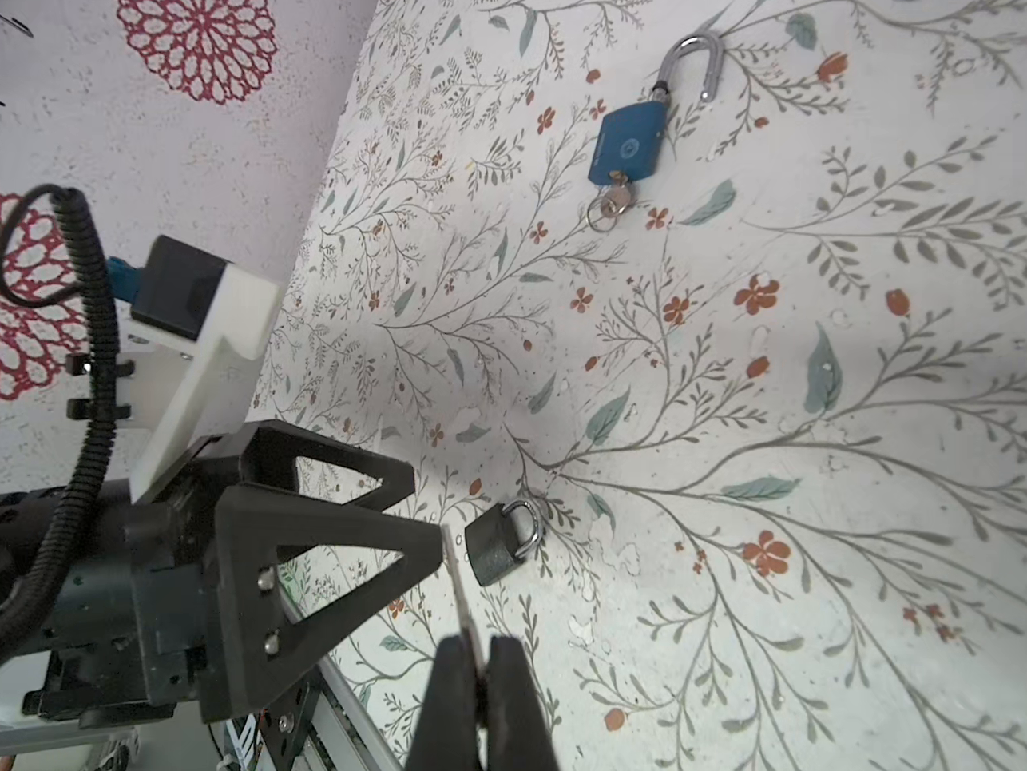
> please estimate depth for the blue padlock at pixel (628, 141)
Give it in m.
The camera is 0.278 m from the blue padlock at pixel (628, 141).
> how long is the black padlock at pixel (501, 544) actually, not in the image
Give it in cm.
About 4.5 cm, I think.
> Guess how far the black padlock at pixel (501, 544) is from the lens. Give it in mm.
It's roughly 277 mm from the lens.
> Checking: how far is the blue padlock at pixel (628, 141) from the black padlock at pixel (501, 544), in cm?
My estimate is 20.6 cm.
